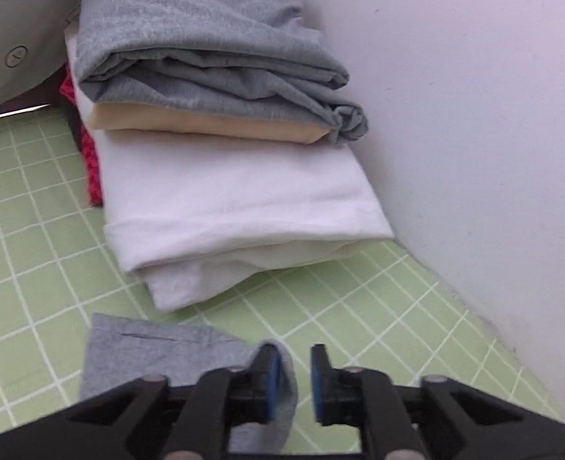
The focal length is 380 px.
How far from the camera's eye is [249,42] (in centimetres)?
21.9

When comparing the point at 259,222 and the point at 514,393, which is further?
the point at 514,393

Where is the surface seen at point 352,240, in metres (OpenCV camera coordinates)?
(0.052, 0.007, 0.281)

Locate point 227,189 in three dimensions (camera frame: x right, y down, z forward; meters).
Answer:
(-0.037, -0.027, 0.250)

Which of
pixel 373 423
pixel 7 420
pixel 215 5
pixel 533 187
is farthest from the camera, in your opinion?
pixel 533 187

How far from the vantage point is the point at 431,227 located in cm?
38.8

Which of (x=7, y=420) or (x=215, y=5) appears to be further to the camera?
(x=215, y=5)

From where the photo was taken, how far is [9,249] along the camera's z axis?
24.2 cm

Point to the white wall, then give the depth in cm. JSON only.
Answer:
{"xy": [518, 109], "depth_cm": 29.0}

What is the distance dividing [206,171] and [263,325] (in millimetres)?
119

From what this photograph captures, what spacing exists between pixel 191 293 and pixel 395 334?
0.593ft

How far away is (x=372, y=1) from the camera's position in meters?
0.36

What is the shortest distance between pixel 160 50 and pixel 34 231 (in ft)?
0.60

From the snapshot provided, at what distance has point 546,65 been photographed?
0.846ft

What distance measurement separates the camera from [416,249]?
408 millimetres

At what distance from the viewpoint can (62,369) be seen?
0.20 meters

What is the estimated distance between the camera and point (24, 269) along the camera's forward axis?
0.24m

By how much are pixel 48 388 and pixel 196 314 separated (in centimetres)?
11.9
